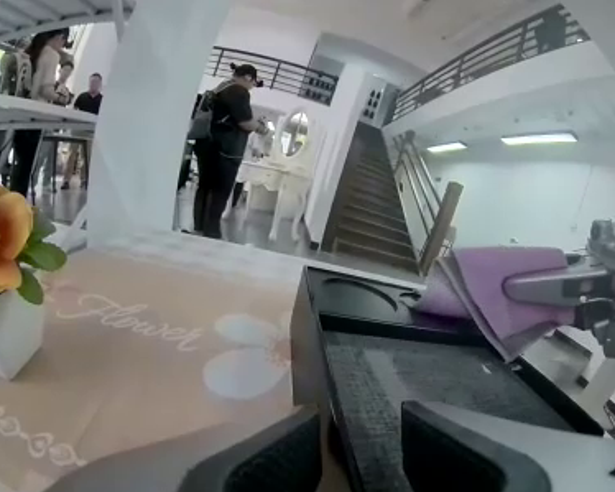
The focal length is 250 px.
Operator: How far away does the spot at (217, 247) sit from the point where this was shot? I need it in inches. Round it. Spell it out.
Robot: Twenty-one inches
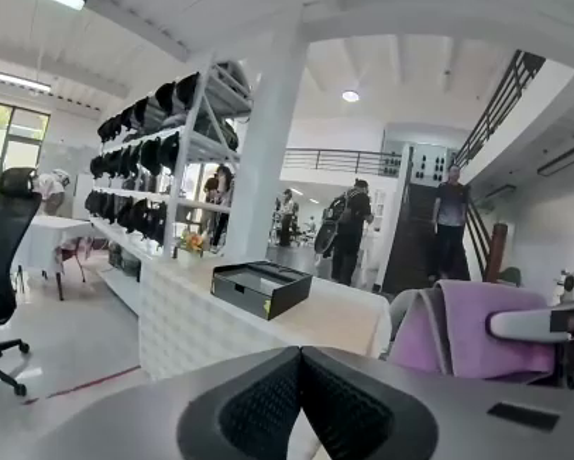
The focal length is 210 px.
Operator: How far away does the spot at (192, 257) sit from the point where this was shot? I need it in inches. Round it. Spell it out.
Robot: Twenty-eight inches
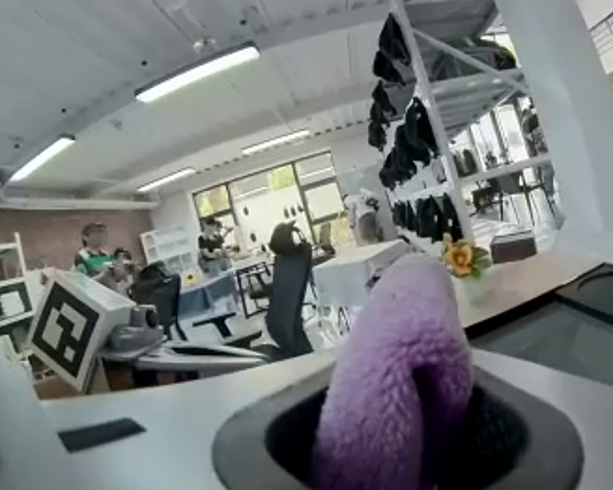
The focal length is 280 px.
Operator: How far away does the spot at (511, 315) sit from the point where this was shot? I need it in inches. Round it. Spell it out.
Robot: Eleven inches
